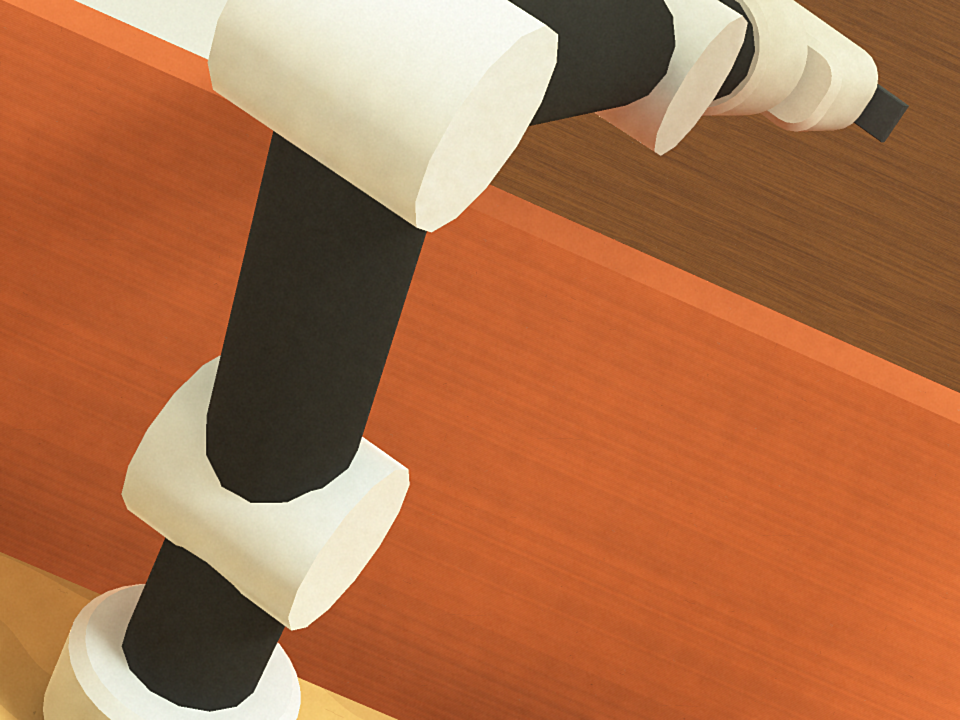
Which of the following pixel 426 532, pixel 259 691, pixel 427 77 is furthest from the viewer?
pixel 426 532

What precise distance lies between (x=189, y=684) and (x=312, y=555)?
74 mm

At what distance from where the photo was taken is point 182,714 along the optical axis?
2.234 ft

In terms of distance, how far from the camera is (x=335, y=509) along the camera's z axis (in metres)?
0.634

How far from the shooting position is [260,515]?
636 mm

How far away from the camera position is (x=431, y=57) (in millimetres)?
514

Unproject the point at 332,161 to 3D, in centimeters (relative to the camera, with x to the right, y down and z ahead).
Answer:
(-3.5, -4.6, 53.6)

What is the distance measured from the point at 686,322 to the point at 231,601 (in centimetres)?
17.1

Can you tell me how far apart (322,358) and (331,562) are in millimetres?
82

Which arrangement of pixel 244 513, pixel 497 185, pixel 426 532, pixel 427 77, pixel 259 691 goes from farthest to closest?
1. pixel 497 185
2. pixel 426 532
3. pixel 259 691
4. pixel 244 513
5. pixel 427 77

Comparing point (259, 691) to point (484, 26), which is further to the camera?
point (259, 691)

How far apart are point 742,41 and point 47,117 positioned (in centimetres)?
25.1

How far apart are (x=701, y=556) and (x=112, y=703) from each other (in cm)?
20.7

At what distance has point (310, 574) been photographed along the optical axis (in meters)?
0.637

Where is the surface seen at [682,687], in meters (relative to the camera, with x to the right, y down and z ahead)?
(0.070, 0.114, 0.795)

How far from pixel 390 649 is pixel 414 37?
0.338m

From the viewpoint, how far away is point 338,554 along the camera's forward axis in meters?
0.651

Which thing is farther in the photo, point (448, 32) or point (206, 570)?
point (206, 570)

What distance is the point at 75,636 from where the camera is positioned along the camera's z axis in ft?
2.275

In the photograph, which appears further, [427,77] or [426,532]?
[426,532]

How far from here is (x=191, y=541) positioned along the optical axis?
2.137 ft

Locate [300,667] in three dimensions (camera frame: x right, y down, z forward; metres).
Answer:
(-0.064, 0.109, 0.815)

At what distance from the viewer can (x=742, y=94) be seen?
86.7cm
